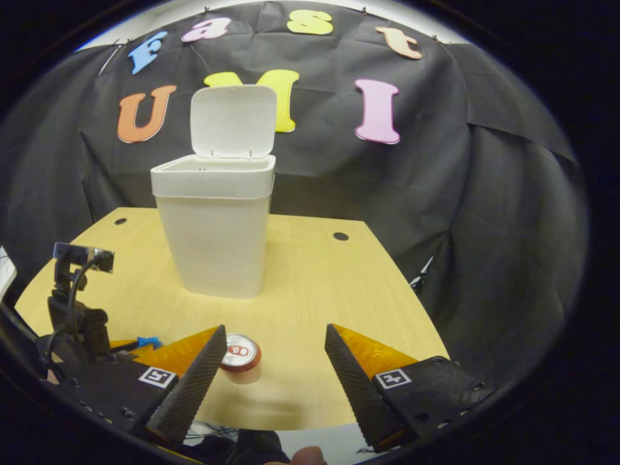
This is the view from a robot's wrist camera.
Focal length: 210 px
The spot at pixel column 222, row 167 is at a depth of 409 mm.
The spot at pixel column 307, row 152 is at a depth of 669 mm.
The spot at pixel column 223, row 300 is at a depth of 383 mm.
